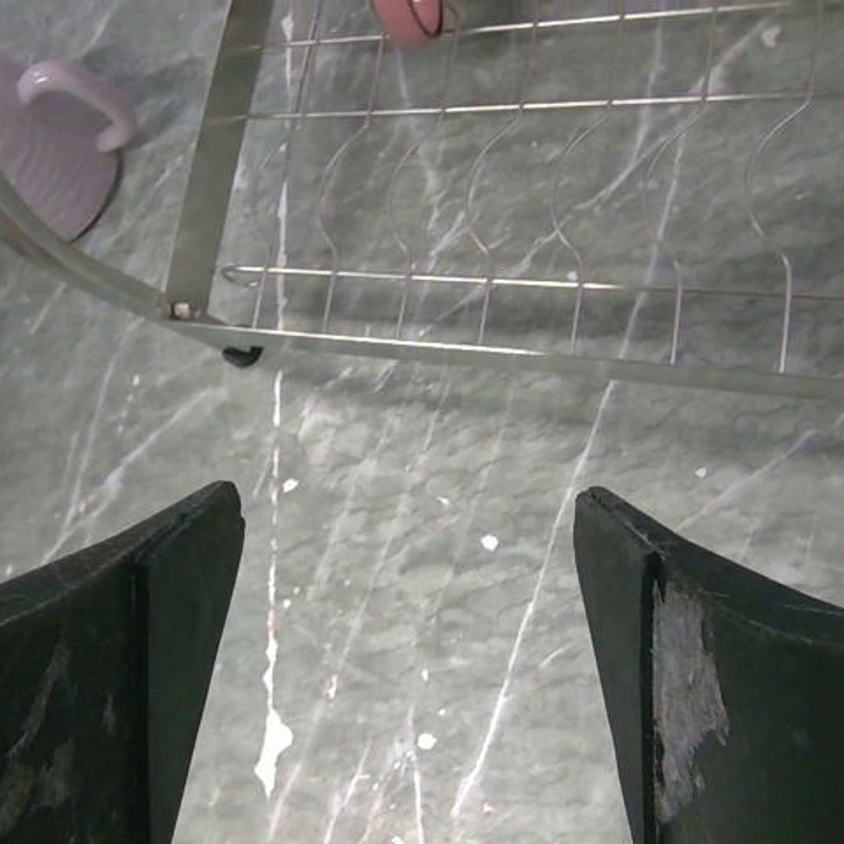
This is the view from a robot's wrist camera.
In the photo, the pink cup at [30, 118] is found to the left of the gripper.
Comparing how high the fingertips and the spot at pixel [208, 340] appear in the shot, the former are lower.
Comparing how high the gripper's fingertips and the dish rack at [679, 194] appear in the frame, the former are lower.
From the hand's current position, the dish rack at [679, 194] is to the right.
